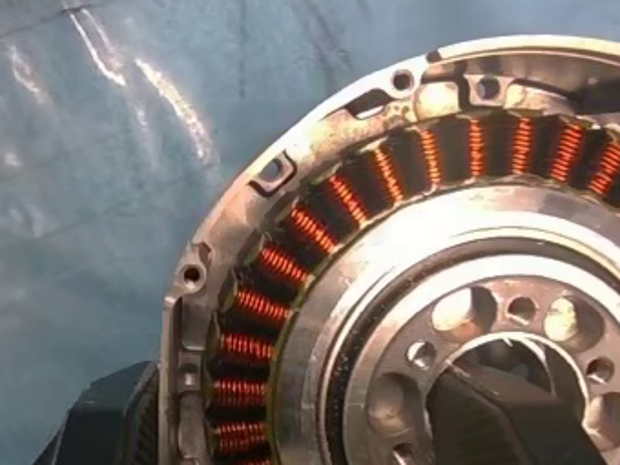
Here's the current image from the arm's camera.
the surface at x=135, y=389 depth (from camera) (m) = 0.08
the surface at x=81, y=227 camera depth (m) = 0.12
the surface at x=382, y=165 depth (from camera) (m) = 0.10
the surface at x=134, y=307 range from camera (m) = 0.12
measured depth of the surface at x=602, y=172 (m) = 0.10
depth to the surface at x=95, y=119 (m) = 0.12
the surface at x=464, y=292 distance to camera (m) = 0.10
